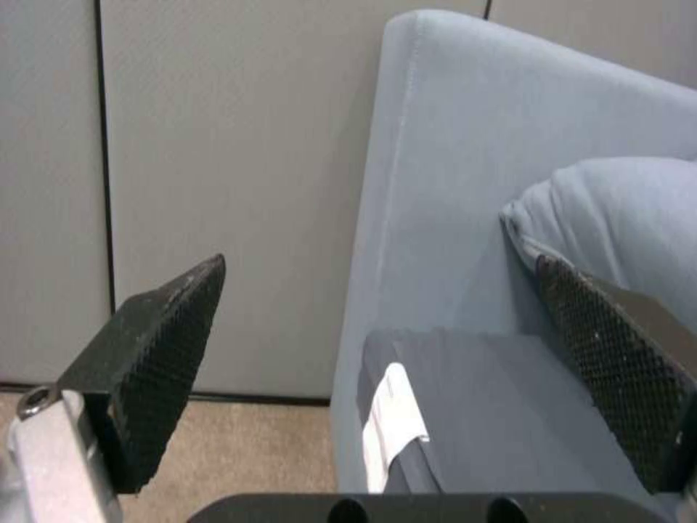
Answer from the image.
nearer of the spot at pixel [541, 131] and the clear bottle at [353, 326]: Not found
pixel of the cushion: [618, 211]
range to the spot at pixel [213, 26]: 42.5 cm
